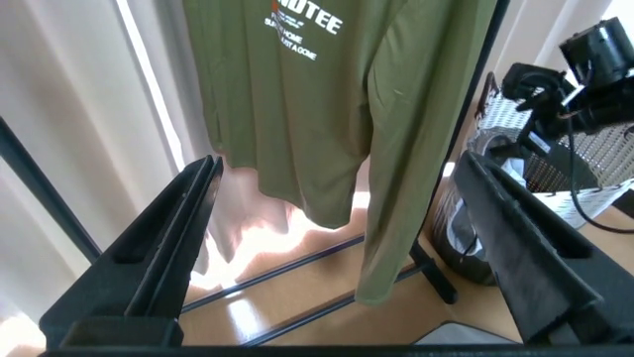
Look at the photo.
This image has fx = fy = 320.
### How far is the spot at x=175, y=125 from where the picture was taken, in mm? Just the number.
578

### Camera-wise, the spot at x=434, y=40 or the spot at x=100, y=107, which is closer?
spot at x=434, y=40

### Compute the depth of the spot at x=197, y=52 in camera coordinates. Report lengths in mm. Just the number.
512

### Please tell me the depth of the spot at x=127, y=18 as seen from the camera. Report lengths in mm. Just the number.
449

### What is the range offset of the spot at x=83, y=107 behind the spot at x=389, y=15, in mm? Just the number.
269

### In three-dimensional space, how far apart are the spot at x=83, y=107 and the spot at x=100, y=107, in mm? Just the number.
32

